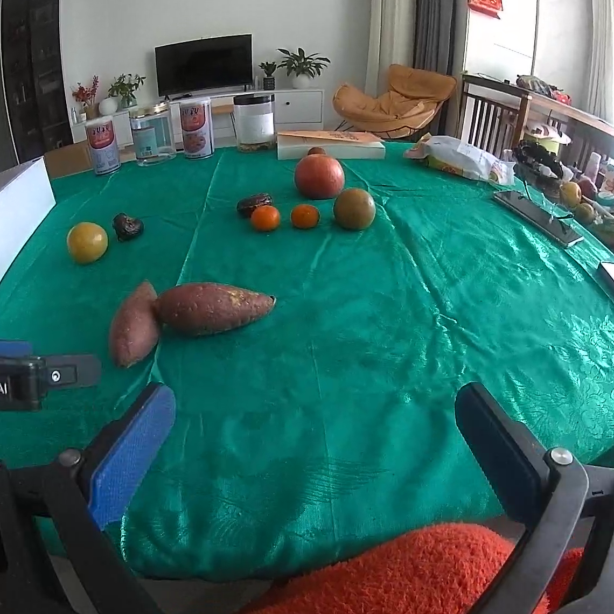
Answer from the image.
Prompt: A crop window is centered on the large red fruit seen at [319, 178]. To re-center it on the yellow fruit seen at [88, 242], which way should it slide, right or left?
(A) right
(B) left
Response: (B)

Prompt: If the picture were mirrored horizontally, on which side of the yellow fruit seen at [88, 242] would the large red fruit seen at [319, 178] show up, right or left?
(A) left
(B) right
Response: (A)

